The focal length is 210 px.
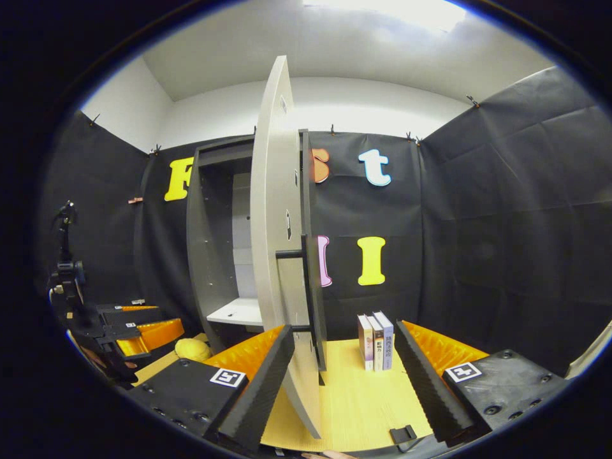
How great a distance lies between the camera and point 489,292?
593 mm

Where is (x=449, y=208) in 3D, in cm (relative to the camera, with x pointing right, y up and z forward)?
(77.2, 13.6, 90.9)

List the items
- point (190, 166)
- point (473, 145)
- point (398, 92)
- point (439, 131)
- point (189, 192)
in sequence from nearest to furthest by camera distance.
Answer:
1. point (189, 192)
2. point (473, 145)
3. point (439, 131)
4. point (190, 166)
5. point (398, 92)

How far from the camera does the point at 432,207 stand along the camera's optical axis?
41.38 inches

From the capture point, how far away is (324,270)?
3.580ft

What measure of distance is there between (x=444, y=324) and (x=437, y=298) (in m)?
0.19

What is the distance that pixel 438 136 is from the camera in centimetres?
94.3

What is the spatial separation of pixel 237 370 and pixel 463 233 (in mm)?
1093

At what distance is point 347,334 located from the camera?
1.06 metres

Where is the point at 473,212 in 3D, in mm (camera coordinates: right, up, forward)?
(789, 101, 732)

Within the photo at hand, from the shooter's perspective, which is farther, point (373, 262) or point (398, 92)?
point (398, 92)

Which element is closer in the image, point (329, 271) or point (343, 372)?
point (343, 372)

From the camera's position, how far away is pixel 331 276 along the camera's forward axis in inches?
42.84

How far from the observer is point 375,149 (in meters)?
1.18

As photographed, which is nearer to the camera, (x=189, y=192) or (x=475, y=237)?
(x=189, y=192)

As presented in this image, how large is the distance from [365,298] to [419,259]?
0.43m

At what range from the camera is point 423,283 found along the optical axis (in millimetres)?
1053

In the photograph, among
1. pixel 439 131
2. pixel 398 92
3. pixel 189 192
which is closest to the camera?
pixel 189 192

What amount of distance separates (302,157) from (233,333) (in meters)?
0.76

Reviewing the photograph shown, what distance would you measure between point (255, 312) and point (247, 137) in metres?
0.65

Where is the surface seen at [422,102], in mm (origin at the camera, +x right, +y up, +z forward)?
(1033, 1399, 1351)

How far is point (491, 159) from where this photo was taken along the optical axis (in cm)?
57.6

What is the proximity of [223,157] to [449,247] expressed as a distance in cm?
116.0
